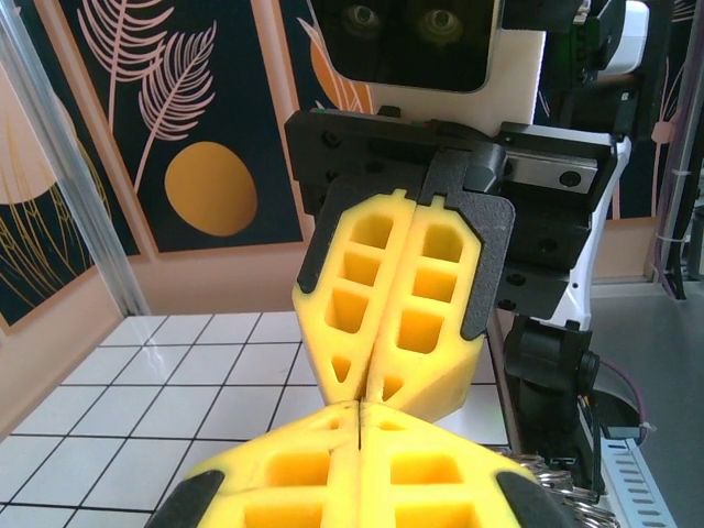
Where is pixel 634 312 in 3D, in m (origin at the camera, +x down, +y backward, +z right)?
(0.072, -0.666, 0.439)

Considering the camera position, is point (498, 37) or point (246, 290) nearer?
point (498, 37)

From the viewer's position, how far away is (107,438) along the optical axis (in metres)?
0.597

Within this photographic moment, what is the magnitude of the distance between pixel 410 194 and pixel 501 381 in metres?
0.520

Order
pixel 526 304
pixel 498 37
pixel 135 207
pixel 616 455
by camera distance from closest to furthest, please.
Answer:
pixel 498 37, pixel 526 304, pixel 616 455, pixel 135 207

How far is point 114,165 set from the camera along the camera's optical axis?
2.642 feet

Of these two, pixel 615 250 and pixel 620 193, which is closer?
pixel 620 193

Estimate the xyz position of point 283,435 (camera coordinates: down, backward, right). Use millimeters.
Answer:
(29, -75, -12)

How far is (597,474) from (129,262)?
0.881 metres

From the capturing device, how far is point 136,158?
79.3 centimetres

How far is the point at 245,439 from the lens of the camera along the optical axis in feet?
1.841

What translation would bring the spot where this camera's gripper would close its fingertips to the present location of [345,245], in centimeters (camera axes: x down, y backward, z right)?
(-4.0, -2.6, -0.2)

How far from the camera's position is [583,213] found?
140 mm

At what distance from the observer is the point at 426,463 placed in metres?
0.073

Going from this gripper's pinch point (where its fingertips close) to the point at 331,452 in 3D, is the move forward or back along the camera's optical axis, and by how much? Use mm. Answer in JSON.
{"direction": "back", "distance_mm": 24}

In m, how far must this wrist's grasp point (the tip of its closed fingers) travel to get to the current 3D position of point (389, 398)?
0.013

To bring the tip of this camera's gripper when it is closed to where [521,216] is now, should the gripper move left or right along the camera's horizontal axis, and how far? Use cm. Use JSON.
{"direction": "right", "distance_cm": 5.5}

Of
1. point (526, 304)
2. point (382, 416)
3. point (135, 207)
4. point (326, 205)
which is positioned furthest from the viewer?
point (135, 207)

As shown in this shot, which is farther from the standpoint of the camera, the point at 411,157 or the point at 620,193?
the point at 620,193

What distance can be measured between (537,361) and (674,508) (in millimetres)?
181

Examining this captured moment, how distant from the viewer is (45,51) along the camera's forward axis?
719mm

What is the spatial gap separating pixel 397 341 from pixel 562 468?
446 mm

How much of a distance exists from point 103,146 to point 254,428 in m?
0.582

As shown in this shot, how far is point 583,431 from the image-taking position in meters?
0.486

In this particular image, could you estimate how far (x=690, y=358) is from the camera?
56.9 cm

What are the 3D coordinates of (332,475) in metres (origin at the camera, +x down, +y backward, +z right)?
(0.031, -0.064, -0.003)

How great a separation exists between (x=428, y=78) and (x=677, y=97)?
68.7cm
